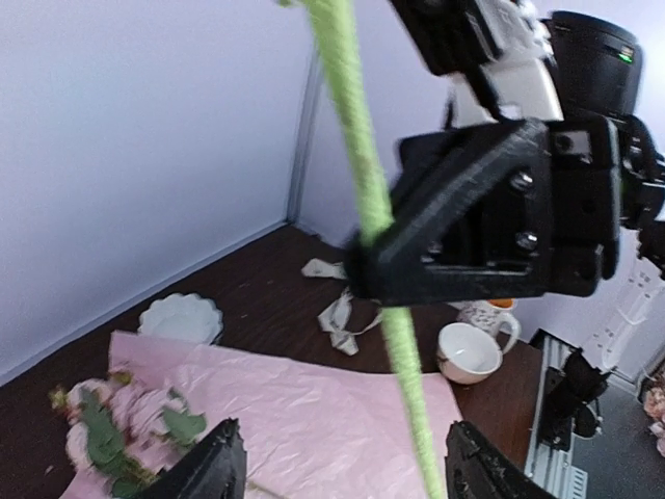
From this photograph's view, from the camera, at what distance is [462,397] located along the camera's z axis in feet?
1.757

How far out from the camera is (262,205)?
836 millimetres

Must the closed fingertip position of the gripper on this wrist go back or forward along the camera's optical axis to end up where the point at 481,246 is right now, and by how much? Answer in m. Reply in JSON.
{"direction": "forward", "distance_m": 0.030}

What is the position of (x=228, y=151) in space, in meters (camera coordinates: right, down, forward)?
(-0.227, -0.219, 0.656)

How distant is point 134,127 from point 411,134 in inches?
21.43

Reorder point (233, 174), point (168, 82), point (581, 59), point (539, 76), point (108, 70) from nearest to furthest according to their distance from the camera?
point (539, 76)
point (581, 59)
point (108, 70)
point (168, 82)
point (233, 174)

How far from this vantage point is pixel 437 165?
103mm

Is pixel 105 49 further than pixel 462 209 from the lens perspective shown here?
Yes

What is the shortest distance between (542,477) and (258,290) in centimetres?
60.8

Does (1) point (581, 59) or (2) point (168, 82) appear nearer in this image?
(1) point (581, 59)

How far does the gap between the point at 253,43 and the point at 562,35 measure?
59.9 centimetres

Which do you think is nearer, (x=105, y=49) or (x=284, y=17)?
(x=105, y=49)

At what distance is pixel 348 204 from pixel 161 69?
1.784 ft

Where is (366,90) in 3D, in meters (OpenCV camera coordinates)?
(0.057, -0.380, 0.723)

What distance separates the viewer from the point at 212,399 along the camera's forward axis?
0.437 m

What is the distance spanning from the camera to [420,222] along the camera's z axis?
0.284 ft

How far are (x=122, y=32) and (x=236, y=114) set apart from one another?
0.965 ft

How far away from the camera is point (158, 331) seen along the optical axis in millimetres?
500

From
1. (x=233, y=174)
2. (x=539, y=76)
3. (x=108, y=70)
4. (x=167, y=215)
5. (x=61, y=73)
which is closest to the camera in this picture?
(x=539, y=76)

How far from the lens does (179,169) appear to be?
1.869 ft

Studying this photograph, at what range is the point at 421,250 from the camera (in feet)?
0.287

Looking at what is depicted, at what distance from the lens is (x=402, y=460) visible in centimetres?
42.2

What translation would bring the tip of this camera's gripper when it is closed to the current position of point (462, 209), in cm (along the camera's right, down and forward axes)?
(3.3, -6.7, 0.0)

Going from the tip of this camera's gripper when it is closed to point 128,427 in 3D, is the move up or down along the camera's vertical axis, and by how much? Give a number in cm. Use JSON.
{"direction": "down", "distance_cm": 15.0}

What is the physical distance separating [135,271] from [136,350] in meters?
0.196

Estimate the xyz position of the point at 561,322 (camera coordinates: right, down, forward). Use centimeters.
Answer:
(51.7, 14.6, 69.9)

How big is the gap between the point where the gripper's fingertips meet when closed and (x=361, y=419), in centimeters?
40.9
